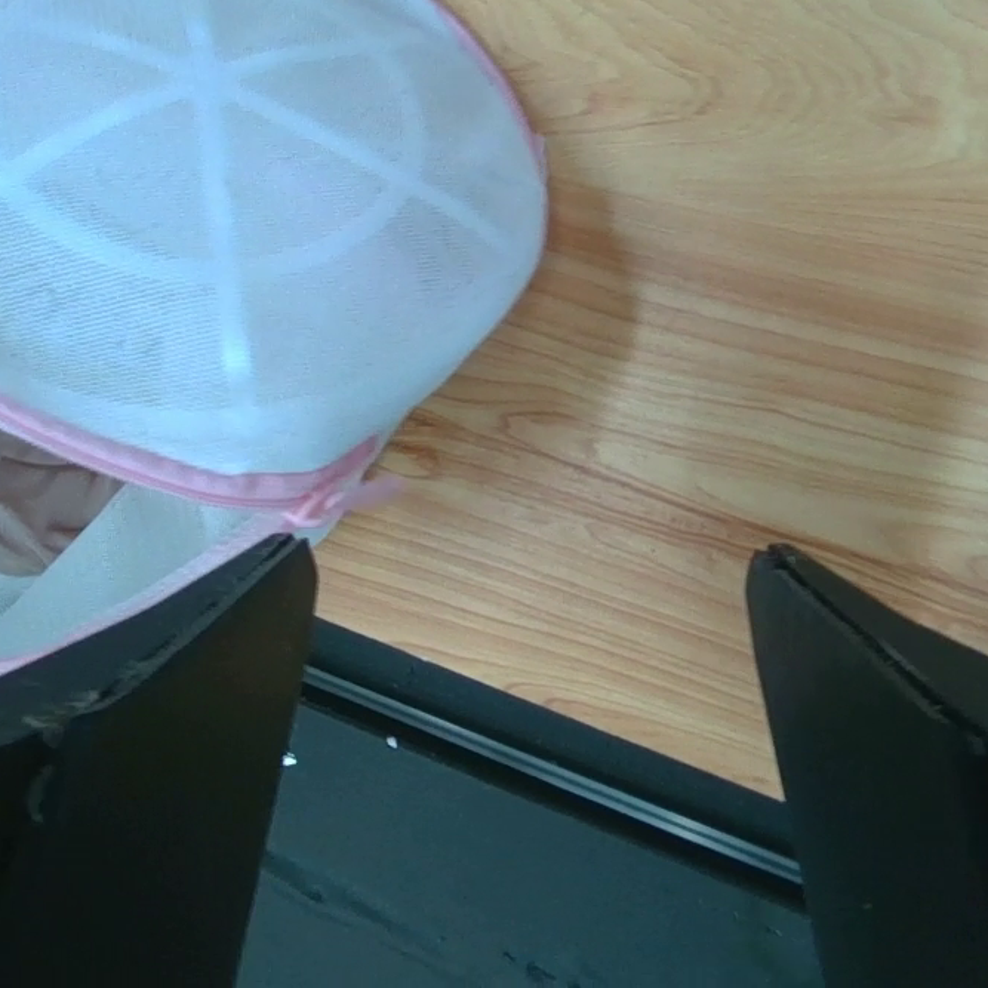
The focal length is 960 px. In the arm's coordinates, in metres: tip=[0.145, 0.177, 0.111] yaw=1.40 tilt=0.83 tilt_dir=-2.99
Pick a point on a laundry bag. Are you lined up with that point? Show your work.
Laundry bag: pixel (37, 317)
Where the gripper would land, going straight down: (663, 477)
Offset right in the image ≈ -0.091 m
Offset up in the image ≈ 0.040 m
Image right, in the arm's axes = (cos(yaw), sin(yaw)) = (cos(1.40), sin(1.40)) = (0.170, 0.985)
Image up, in the arm's axes = (-sin(yaw), cos(yaw)) = (-0.985, 0.170)
Move = offset right * image right + offset up * image up = -0.091 * (0.170, 0.985) + 0.040 * (-0.985, 0.170) = (-0.055, -0.083) m
Target = tip + move = (0.145, 0.177) + (-0.055, -0.083) = (0.090, 0.094) m
Length of the move = sqrt((-0.055)^2 + (-0.083)^2) = 0.100 m
Lined up (within 0.02 m)? 0.100 >= 0.02, so no
